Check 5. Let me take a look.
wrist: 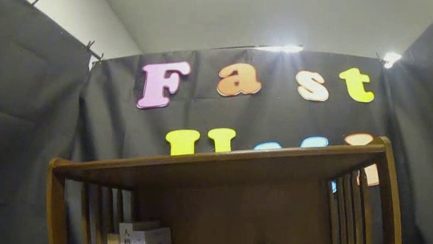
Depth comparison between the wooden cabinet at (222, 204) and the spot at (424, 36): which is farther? spot at (424, 36)
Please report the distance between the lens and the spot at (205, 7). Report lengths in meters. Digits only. 2.67
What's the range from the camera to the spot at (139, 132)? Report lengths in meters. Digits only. 1.25
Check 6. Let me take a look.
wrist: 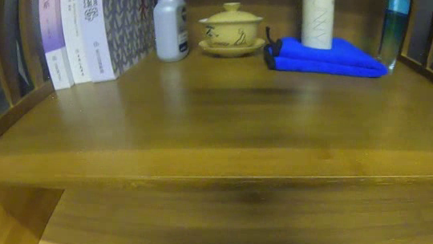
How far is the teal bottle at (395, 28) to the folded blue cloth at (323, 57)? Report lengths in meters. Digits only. 0.15
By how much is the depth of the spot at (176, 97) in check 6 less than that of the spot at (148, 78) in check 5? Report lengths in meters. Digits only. 1.22
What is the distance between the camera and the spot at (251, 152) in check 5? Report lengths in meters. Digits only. 0.35
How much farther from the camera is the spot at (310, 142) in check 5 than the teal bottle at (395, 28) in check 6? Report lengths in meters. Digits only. 0.91
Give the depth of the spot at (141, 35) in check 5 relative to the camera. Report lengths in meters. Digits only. 3.11
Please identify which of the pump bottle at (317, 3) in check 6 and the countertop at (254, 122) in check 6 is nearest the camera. countertop
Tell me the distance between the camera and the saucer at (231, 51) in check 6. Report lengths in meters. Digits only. 0.33
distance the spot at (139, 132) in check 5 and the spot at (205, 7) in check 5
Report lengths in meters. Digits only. 2.09
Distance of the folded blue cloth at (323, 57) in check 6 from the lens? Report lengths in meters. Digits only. 0.28
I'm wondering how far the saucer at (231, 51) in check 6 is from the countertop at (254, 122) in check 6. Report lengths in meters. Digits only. 0.19
